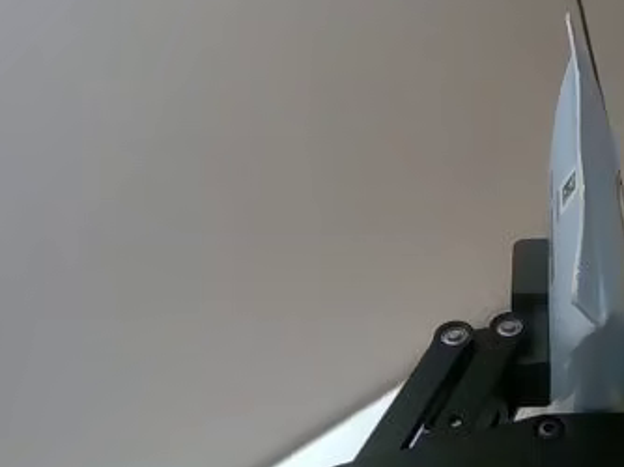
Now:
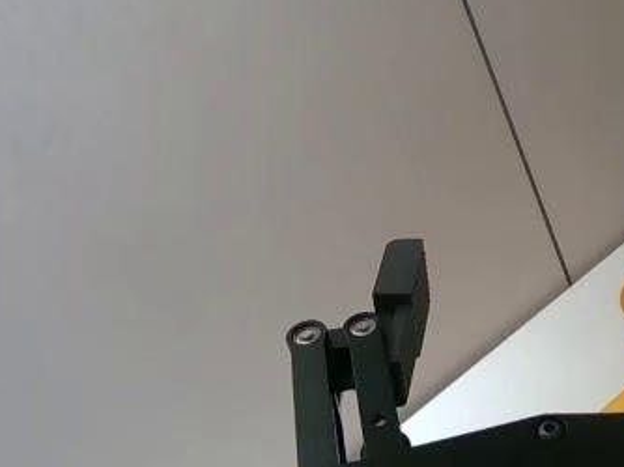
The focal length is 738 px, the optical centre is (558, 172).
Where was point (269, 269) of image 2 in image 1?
[354, 180]
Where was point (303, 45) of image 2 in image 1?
out of view
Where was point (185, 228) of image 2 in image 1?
[282, 128]
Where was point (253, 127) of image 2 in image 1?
[353, 37]
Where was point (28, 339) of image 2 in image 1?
[132, 216]
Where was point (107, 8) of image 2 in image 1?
out of view
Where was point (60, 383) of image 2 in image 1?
[156, 263]
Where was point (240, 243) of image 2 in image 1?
[329, 150]
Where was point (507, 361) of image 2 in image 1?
hidden
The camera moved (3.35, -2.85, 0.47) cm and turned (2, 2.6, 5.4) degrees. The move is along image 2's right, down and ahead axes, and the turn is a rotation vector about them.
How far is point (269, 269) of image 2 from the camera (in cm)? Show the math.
Same point in image 1: (354, 180)
Lens distortion: small
Corrected for the turn = (354, 180) rotated by (-2, -2.6, -5.4) degrees = (320, 227)
Disparity in x = 320 - 269 = 51 px
Pixels from centre = 320 - 558 = -238 px
Depth = (focal length * move right - pixels from centre * move ahead) / disparity = (738 * 3.35 - (-238) * 0.47) / 51 = (2472.3 - (-111.86)) / 51 = 2584.16 / 51 = 50.7 cm
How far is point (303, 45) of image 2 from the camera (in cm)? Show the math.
Same point in image 1: out of view, so can't triangulate
Depth ~ 47.5 cm
